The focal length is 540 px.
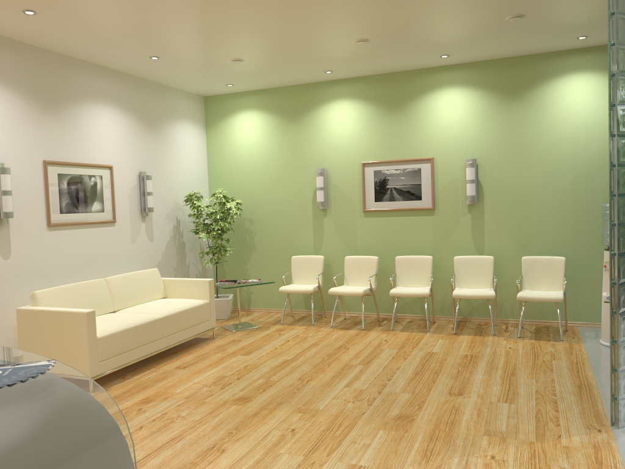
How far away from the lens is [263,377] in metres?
5.13

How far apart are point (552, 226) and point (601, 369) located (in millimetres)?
2176

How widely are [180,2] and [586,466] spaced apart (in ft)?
14.8

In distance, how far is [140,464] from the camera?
3.46 metres

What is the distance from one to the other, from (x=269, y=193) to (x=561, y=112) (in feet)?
13.4

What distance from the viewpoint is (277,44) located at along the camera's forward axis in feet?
19.2

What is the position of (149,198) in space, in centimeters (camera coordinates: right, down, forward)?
(-211, -46, 700)

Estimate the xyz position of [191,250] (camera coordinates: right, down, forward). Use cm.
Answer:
(-181, 23, 807)

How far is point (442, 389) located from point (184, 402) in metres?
2.19

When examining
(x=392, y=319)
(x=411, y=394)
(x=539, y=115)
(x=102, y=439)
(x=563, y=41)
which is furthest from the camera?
(x=392, y=319)

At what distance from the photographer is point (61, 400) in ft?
4.59

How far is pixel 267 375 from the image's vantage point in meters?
5.18

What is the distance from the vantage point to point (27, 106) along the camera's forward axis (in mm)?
5485

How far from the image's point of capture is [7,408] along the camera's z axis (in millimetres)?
1355

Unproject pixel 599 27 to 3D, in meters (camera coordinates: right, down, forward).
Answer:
(3.01, -2.17, 5.68)

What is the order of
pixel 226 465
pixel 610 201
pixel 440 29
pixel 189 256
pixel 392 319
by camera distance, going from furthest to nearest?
pixel 189 256, pixel 392 319, pixel 440 29, pixel 610 201, pixel 226 465

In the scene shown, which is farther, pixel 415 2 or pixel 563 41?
pixel 563 41

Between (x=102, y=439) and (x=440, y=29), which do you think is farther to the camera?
(x=440, y=29)

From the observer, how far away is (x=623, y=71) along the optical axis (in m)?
3.61

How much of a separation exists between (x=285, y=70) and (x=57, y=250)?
350cm

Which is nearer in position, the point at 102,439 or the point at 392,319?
the point at 102,439

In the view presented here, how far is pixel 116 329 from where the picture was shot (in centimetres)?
516

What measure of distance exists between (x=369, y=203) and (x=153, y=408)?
4.20 metres
